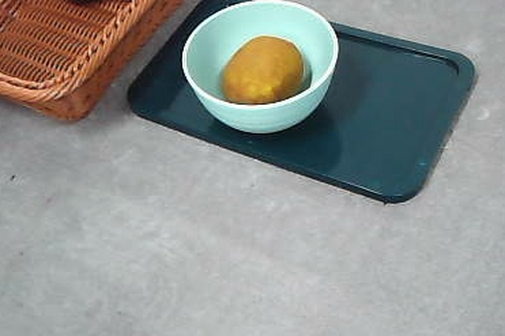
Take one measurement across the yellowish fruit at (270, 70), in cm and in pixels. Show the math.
Physical size: about 6.4 cm
Edge pixels: (223, 70), (304, 70)
Size in pixels = 304 - 223 = 81 px
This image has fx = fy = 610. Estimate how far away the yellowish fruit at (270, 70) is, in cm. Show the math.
Distance = focal length * physical size / size in pixels = 610 * 6.4 / 81 = 48.2 cm
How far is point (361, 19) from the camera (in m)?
0.568
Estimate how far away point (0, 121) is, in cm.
53.7
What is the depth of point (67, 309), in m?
0.432
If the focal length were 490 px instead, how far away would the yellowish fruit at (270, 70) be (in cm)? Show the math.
Distance = focal length * physical size / size in pixels = 490 * 6.4 / 81 = 38.7 cm
